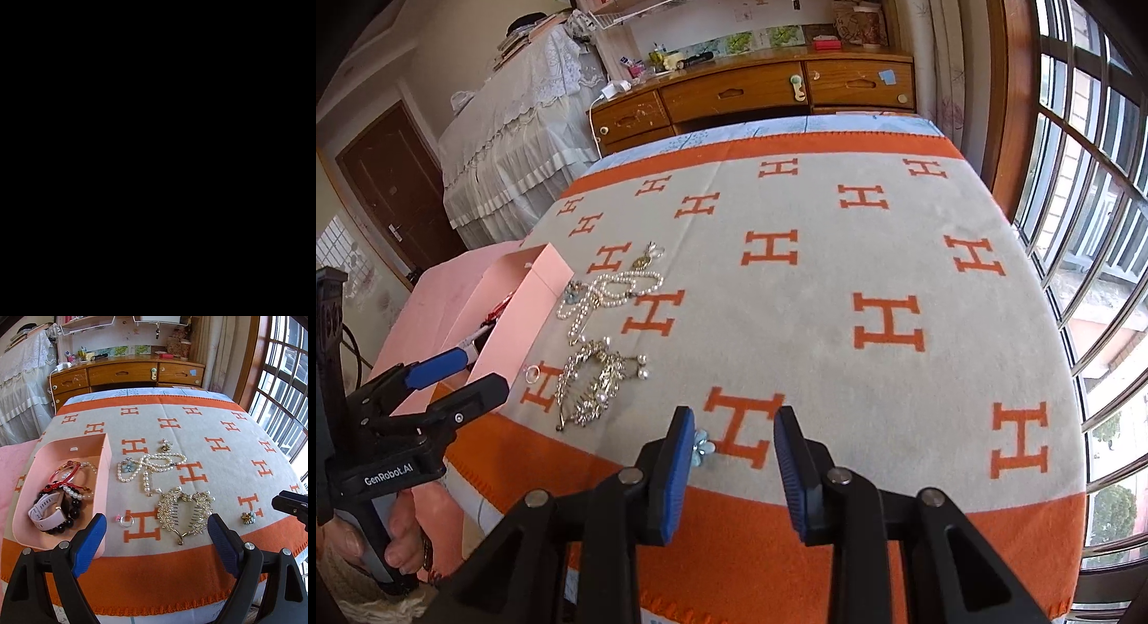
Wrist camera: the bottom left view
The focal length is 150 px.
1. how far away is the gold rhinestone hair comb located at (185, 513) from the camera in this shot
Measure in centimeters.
About 18.7 centimeters.
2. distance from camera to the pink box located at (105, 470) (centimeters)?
About 20.3 centimeters.
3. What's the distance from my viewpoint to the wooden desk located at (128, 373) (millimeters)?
About 839 millimeters.
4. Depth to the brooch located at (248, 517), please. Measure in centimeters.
About 17.4 centimeters.
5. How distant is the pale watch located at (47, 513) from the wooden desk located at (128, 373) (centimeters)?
About 99.4 centimeters.
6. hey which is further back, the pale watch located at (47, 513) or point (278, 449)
Point (278, 449).
